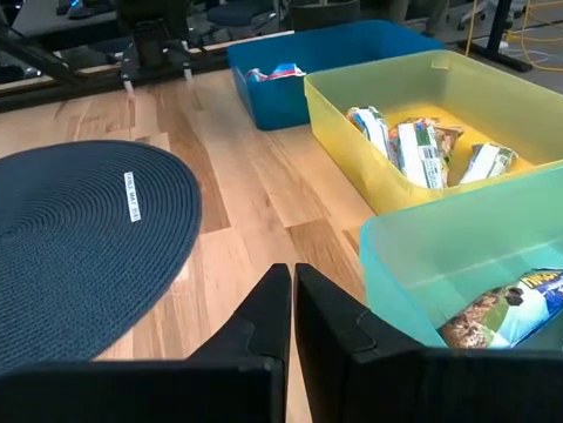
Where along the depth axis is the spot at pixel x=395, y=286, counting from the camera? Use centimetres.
roughly 20.2 centimetres

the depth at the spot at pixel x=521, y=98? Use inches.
roughly 14.8 inches

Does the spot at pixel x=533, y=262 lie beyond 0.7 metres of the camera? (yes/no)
no

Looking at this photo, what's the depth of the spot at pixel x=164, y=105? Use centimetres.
roughly 58.4 centimetres

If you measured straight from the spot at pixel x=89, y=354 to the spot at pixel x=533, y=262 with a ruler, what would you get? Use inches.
roughly 12.4 inches

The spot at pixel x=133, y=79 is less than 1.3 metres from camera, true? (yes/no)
yes

